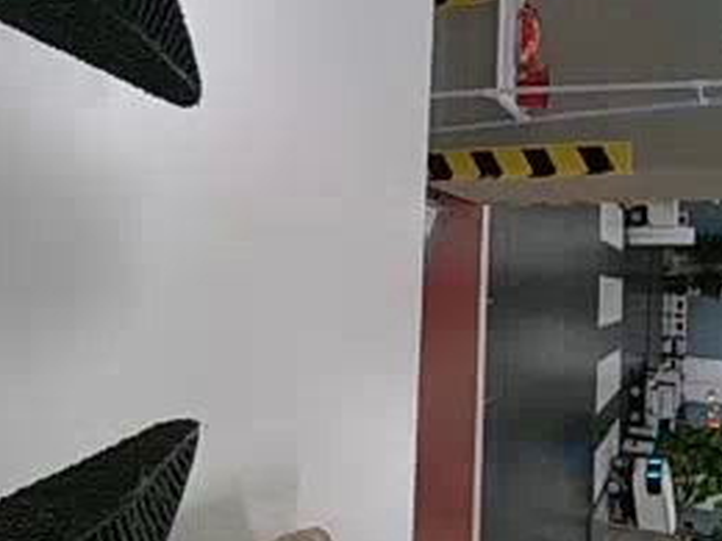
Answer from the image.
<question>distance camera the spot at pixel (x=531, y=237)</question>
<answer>Around 12.8 ft.</answer>
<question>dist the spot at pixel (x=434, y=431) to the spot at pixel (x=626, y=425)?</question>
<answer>Around 22.4 ft.</answer>
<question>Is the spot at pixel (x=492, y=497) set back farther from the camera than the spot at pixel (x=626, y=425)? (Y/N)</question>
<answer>N.</answer>
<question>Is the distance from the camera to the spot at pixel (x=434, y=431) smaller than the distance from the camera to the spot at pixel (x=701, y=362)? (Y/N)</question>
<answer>Y.</answer>
